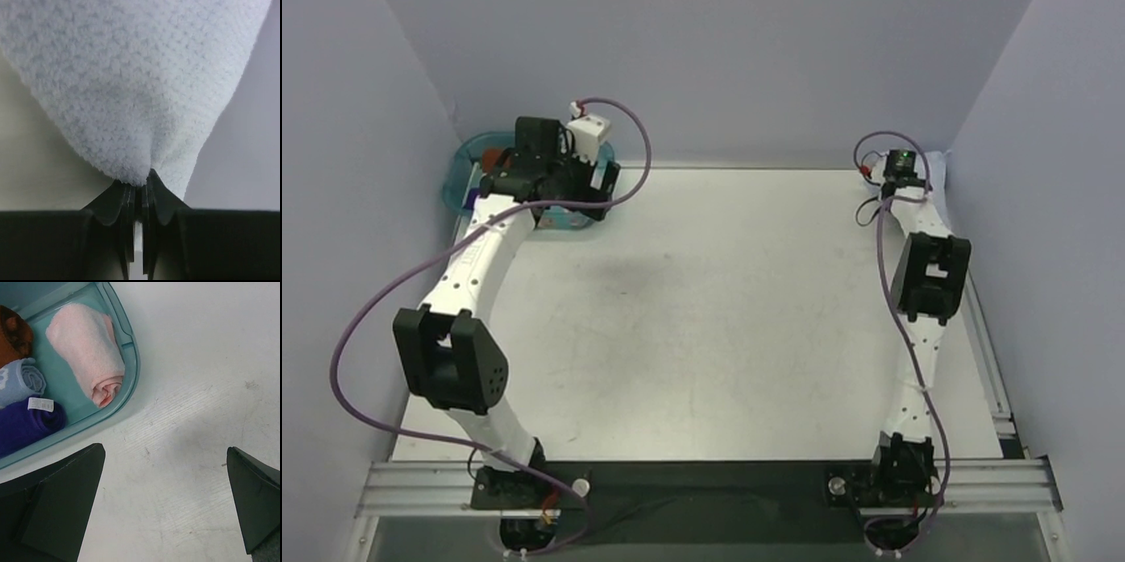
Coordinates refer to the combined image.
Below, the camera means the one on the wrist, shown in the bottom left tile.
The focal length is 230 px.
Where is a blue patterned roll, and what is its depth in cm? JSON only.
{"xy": [16, 381], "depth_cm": 32.3}
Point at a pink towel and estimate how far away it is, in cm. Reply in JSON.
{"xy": [89, 348], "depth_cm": 30.7}
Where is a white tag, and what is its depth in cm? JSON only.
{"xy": [42, 404], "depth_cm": 33.2}
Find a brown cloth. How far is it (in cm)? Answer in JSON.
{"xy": [7, 331], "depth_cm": 33.9}
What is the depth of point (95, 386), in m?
0.314
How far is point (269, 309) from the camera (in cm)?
34.8
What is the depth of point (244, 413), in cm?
35.7
